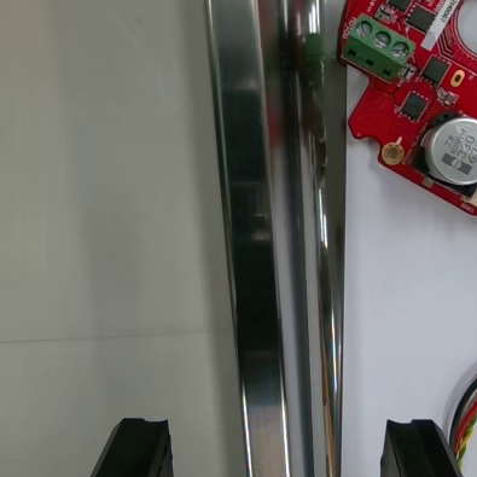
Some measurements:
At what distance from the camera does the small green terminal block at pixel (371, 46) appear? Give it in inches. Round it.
4 inches.

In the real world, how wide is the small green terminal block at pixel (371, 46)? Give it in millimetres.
15 millimetres.

